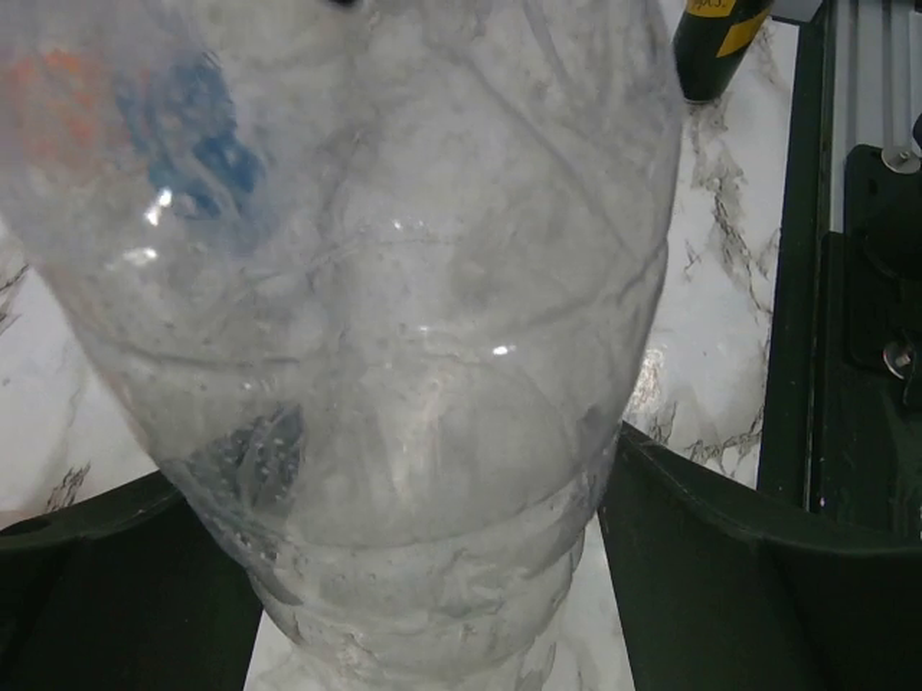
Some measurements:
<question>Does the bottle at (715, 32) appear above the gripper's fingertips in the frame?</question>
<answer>yes</answer>
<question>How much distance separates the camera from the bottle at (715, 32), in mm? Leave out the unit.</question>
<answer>405</answer>
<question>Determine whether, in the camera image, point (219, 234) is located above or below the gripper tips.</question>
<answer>above</answer>
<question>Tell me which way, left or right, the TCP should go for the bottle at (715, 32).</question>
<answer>right</answer>
